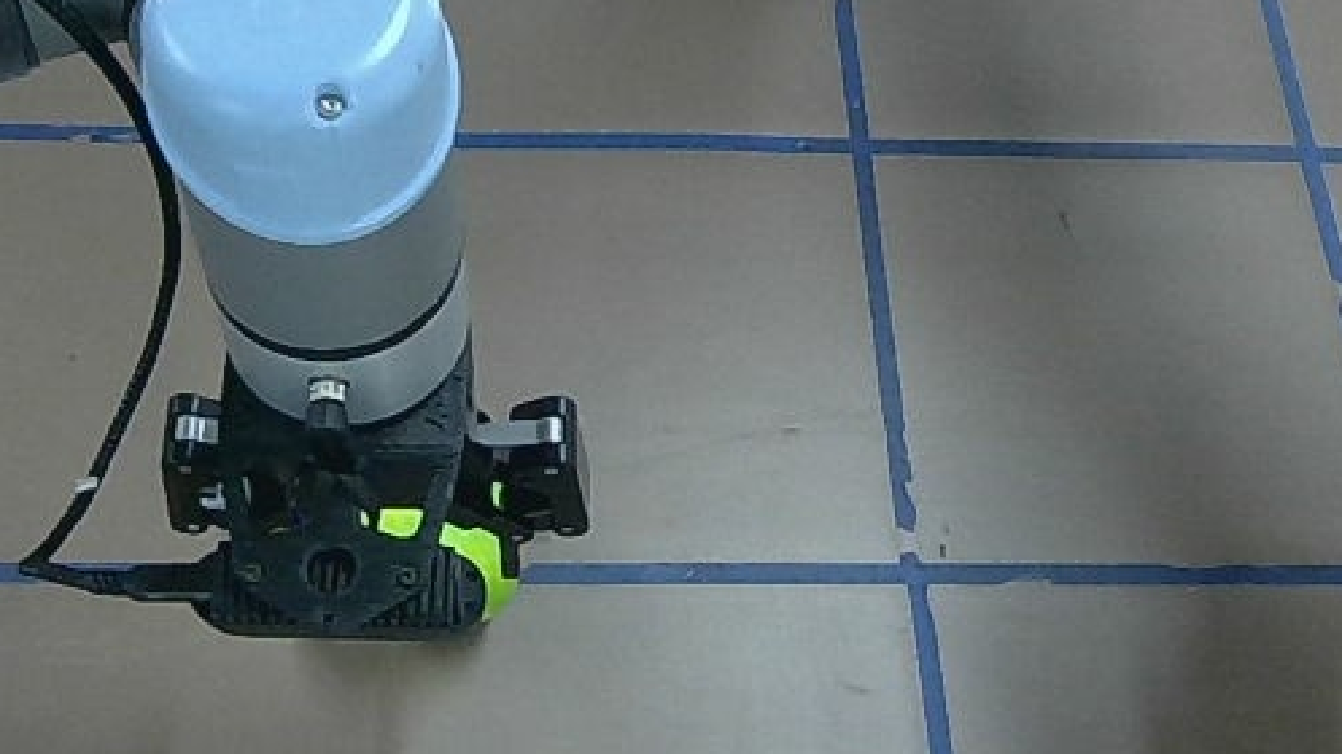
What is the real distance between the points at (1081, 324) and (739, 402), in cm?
18.1
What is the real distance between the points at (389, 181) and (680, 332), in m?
0.470
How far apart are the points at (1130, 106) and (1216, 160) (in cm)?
5.3
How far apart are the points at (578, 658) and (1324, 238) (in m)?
0.453
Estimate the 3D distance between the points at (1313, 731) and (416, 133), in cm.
57.8
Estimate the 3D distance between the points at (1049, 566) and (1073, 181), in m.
0.219
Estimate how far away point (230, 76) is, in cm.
44.0
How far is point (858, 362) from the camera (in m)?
0.921
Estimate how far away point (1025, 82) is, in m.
1.010
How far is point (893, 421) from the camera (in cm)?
90.5
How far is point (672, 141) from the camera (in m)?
0.983
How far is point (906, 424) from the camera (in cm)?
90.5
